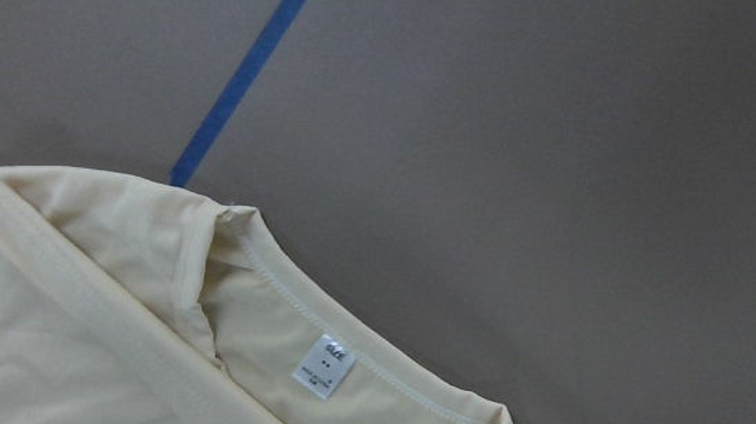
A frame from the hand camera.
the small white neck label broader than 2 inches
no

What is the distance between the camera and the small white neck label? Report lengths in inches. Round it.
12

